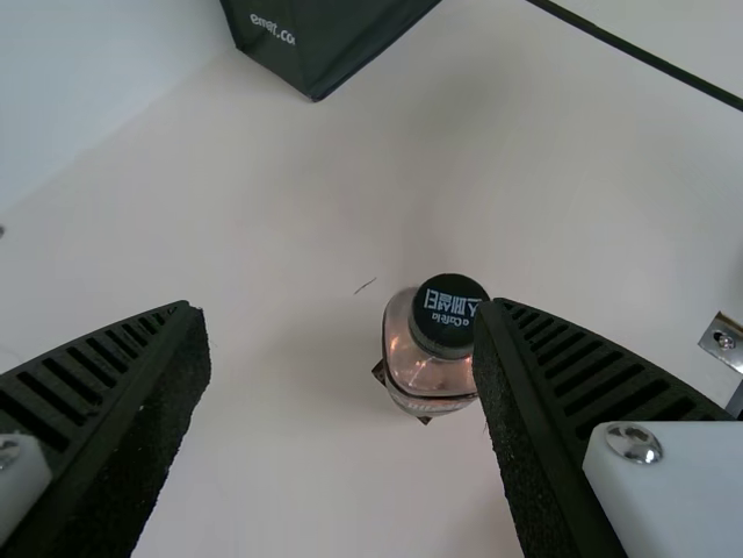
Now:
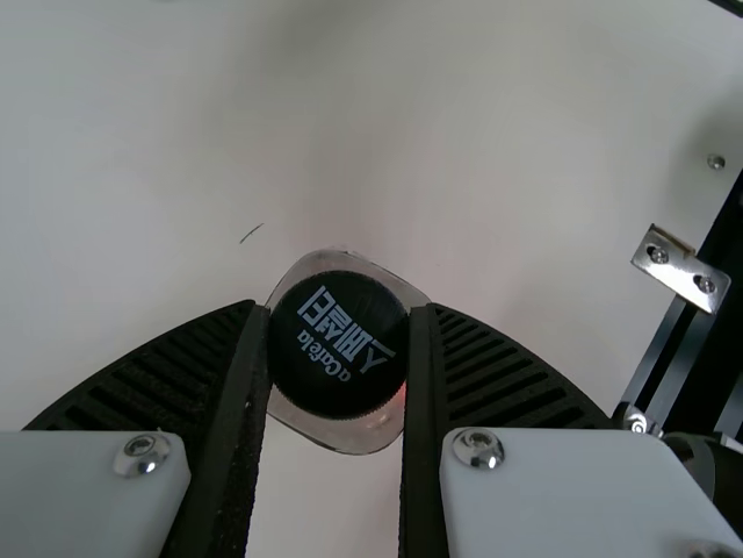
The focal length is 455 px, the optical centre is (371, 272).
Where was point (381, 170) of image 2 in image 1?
[474, 244]
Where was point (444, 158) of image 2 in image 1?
[528, 239]
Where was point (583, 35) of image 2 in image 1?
[654, 147]
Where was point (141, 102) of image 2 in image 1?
[285, 176]
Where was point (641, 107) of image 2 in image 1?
[708, 210]
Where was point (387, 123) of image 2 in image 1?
[481, 207]
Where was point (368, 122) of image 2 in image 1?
[465, 205]
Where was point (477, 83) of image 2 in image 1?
[560, 180]
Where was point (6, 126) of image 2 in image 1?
[185, 186]
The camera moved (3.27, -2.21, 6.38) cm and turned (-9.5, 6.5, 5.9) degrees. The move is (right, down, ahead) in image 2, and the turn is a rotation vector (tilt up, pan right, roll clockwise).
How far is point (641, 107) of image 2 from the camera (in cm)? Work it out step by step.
Same point in image 1: (708, 210)
Lens distortion: small
Without the rotation = (708, 210) rotated by (9.5, -6.5, -5.9) degrees = (634, 107)
Shift in x = 634 - 641 = -7 px, too small to triangulate
Depth ~ 36.8 cm
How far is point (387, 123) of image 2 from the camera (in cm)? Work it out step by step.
Same point in image 1: (481, 207)
Lens distortion: small
Without the rotation = (481, 207) rotated by (9.5, -6.5, -5.9) degrees = (420, 121)
Shift in x = 420 - 387 = 33 px
Pixels from centre = 420 - 371 = 49 px
Depth = (focal length * move right - pixels from centre * move ahead) / shift = (455 * 3.27 - 49 * 6.38) / 33 = (1487.85 - 312.62) / 33 = 1175.23 / 33 = 35.6 cm
